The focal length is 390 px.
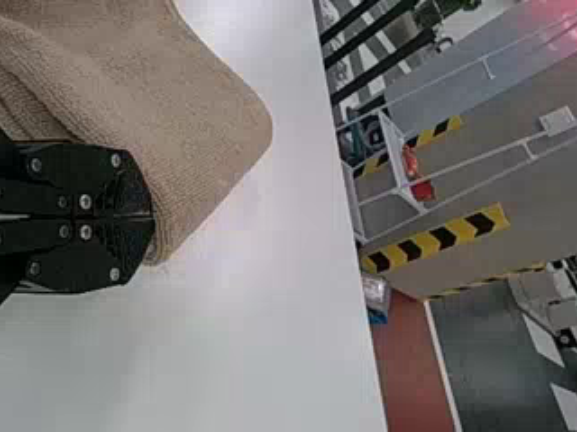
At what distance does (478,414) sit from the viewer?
2.896 metres

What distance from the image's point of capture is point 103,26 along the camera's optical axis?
286 mm

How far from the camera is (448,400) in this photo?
8.398 feet

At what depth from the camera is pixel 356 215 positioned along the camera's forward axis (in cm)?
229.0

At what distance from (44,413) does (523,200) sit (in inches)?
80.27

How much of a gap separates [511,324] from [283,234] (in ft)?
17.968

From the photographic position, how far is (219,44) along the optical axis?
42.5 cm

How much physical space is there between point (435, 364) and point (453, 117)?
162.4cm

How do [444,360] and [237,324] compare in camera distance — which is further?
[444,360]

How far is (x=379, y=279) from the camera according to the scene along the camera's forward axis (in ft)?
6.782

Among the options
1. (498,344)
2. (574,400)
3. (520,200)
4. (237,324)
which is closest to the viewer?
(237,324)

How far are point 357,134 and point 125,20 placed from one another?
2472 mm

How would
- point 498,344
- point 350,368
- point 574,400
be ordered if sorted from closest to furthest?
point 350,368 < point 498,344 < point 574,400

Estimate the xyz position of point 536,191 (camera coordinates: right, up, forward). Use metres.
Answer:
(1.133, 0.112, 1.786)

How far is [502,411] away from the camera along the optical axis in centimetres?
332.3

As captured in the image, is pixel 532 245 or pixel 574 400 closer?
pixel 532 245

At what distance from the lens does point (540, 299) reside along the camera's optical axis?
20.012 feet

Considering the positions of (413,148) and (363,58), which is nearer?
(413,148)

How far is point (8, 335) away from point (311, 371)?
220mm

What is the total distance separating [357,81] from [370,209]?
0.729 meters

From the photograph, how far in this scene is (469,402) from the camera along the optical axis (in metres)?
2.849

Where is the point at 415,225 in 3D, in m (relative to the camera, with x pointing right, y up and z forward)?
(0.685, -0.053, 2.115)

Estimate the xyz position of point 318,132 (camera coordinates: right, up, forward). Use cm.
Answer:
(3.9, 11.2, 52.1)
